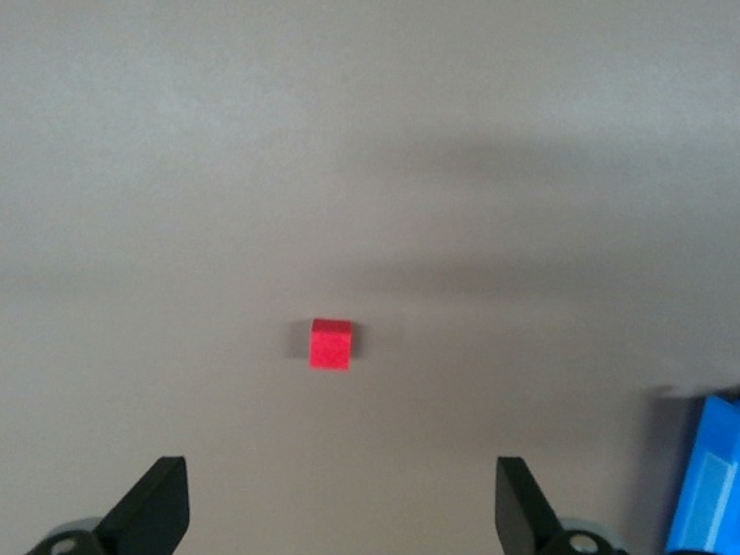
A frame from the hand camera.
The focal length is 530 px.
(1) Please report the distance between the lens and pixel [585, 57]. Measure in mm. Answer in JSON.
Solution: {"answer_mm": 428}
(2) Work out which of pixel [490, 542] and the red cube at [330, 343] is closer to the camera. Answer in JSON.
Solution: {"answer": "red cube at [330, 343]"}
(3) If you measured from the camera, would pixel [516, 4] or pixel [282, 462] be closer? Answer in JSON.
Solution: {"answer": "pixel [516, 4]"}
